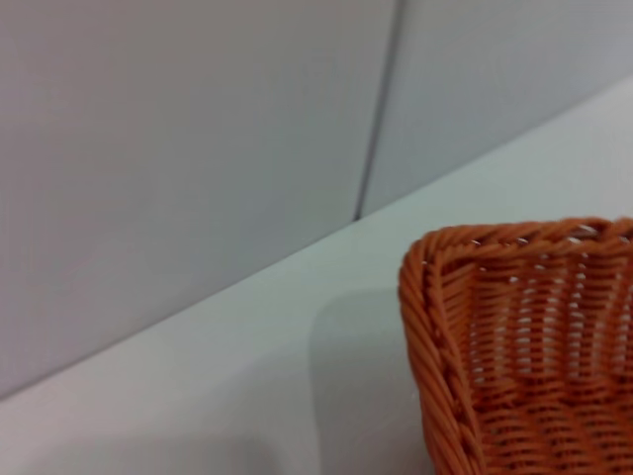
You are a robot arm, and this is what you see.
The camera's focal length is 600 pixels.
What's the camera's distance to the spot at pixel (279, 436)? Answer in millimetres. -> 277
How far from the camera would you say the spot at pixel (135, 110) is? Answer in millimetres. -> 207
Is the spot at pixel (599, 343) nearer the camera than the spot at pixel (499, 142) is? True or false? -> true
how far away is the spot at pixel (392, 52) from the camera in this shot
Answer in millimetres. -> 282
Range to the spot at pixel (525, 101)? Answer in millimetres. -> 415
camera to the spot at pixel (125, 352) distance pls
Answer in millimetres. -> 295
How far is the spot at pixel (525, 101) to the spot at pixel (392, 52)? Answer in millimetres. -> 172
